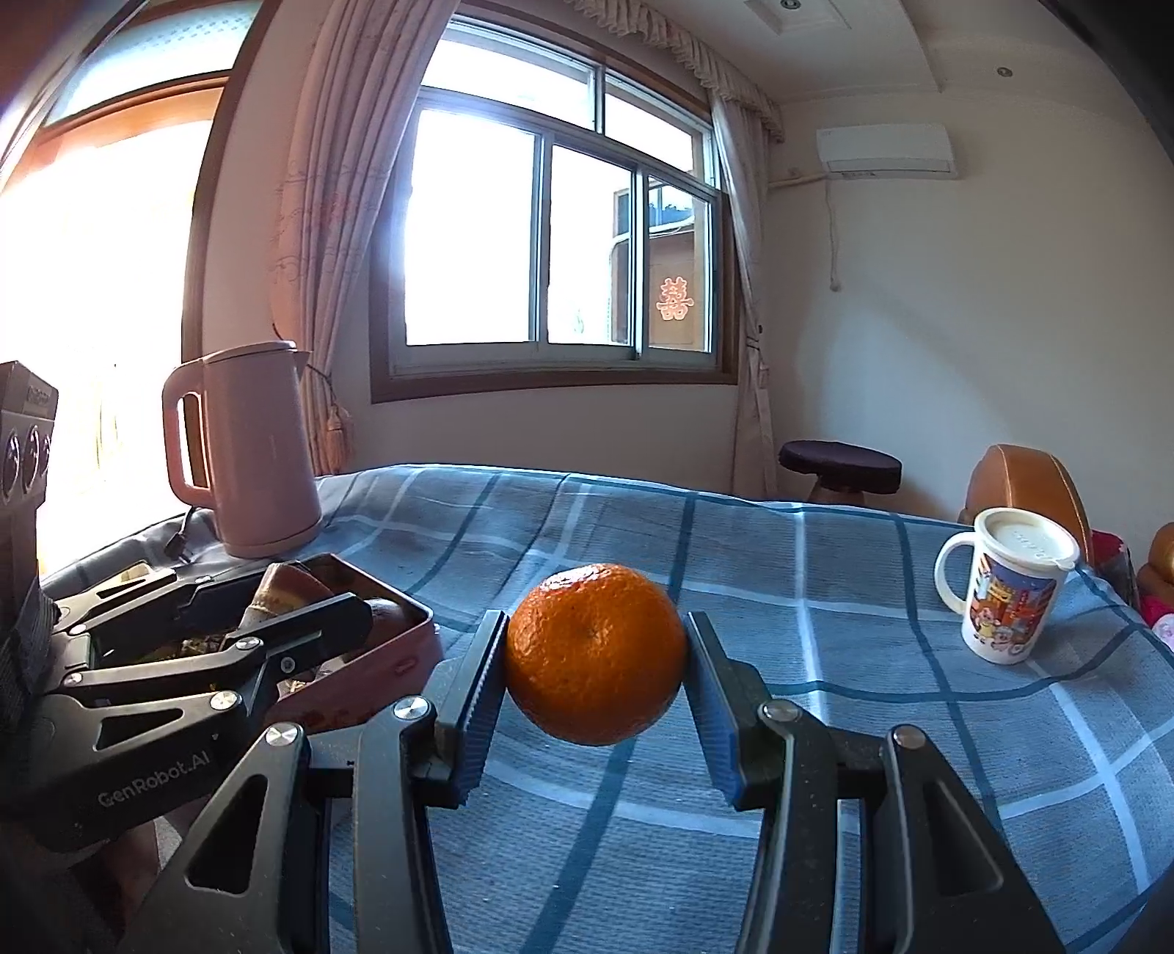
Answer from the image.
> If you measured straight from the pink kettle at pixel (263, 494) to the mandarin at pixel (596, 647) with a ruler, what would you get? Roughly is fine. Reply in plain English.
Straight-line distance, the pink kettle at pixel (263, 494) to the mandarin at pixel (596, 647): 18 inches.
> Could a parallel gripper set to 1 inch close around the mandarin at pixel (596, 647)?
no
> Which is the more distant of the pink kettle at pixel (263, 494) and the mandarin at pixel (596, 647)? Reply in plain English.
Looking at the pink kettle at pixel (263, 494) and the mandarin at pixel (596, 647), the one further back is the pink kettle.
